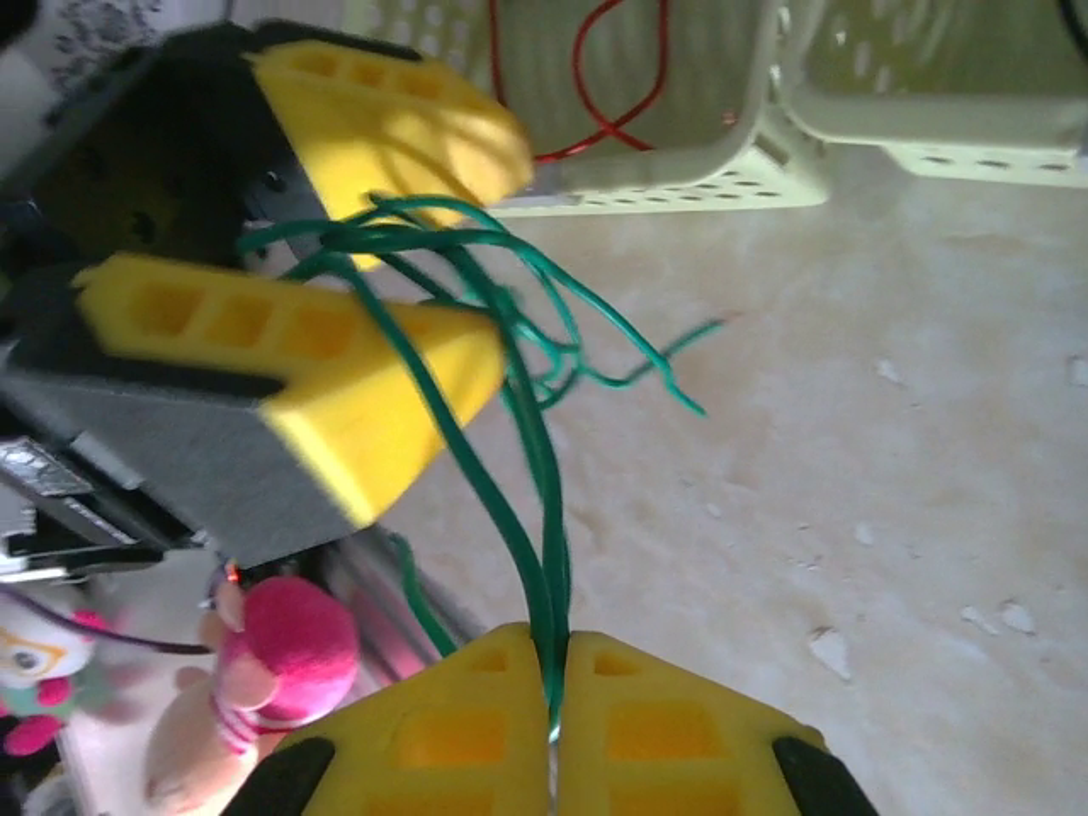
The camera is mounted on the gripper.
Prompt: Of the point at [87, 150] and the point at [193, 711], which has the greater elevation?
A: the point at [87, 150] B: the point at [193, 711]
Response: A: the point at [87, 150]

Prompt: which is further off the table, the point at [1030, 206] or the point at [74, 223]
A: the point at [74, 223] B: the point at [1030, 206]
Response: A: the point at [74, 223]

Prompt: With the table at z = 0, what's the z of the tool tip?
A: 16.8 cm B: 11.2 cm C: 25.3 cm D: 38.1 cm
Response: A: 16.8 cm

